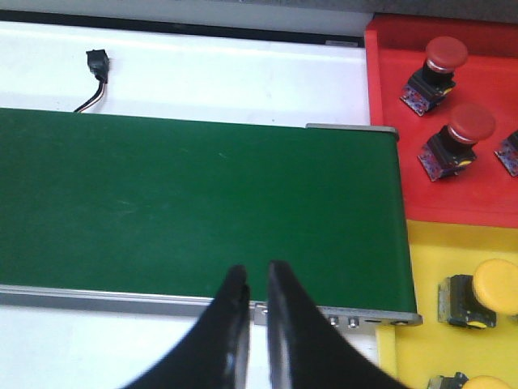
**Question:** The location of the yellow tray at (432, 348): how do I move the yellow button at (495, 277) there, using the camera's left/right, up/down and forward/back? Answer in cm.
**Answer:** 2.1 centimetres left / 6.8 centimetres down / 4.9 centimetres forward

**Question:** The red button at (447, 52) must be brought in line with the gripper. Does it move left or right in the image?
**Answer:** left

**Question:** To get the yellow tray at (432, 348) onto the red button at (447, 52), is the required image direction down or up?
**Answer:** up

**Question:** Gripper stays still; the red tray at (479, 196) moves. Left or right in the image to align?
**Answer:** left

